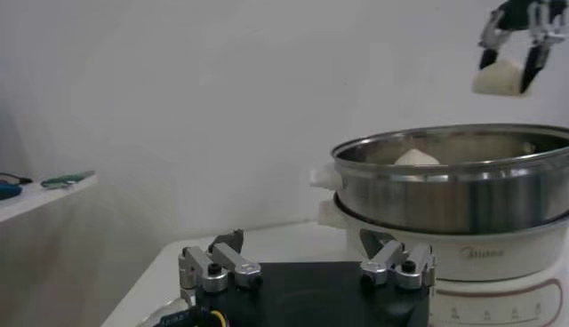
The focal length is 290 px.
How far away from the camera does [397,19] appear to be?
657 millimetres

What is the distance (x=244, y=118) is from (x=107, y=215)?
0.42 m

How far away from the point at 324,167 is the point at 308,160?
291 mm

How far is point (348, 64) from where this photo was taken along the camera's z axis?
67.4cm

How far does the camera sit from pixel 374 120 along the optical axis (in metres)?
0.70

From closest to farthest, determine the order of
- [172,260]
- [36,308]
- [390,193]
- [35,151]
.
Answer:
1. [390,193]
2. [172,260]
3. [35,151]
4. [36,308]

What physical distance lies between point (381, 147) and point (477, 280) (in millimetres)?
257

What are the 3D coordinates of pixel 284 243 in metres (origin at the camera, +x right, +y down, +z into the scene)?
(-0.007, 0.168, 0.640)

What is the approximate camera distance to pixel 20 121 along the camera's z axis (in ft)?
2.22

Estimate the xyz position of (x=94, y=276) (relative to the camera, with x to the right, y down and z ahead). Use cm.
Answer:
(-50.5, 28.9, 75.7)

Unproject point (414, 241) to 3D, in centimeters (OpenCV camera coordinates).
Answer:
(13.7, 8.1, 31.4)

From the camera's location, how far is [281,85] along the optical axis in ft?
2.23

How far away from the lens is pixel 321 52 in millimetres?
667

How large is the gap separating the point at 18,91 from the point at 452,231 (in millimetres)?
899

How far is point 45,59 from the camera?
0.65m

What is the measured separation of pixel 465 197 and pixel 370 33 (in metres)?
0.51

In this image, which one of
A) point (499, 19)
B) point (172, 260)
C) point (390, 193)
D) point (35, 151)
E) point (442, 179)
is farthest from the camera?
point (35, 151)

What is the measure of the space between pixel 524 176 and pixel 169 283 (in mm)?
563

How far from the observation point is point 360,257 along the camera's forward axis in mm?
393

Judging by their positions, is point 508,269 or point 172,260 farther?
point 172,260

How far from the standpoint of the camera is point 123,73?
26.10 inches

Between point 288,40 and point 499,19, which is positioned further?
point 288,40

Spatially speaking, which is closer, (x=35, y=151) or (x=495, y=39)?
(x=495, y=39)
